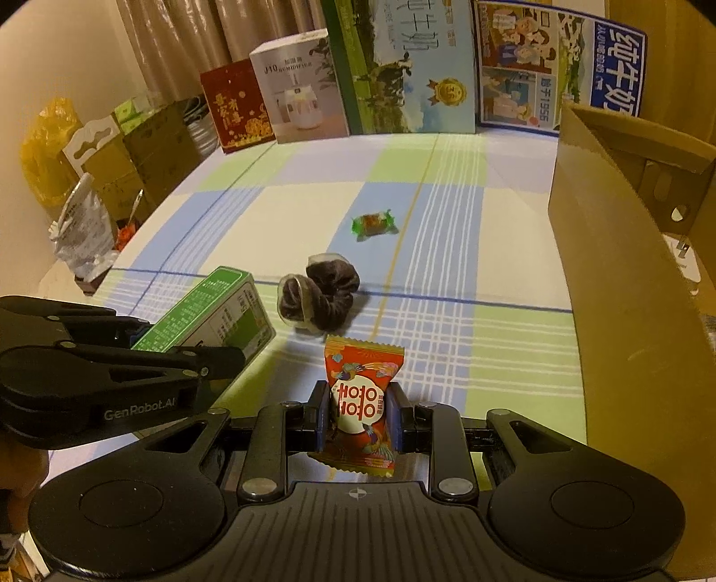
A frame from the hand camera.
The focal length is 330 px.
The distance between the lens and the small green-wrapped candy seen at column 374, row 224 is 326 mm.
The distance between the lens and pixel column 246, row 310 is 200 mm.
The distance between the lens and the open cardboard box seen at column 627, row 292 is 136 mm.
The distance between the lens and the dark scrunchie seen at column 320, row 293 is 244 mm.
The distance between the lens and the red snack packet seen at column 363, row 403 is 136 mm.
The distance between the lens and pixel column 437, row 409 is 94 mm.
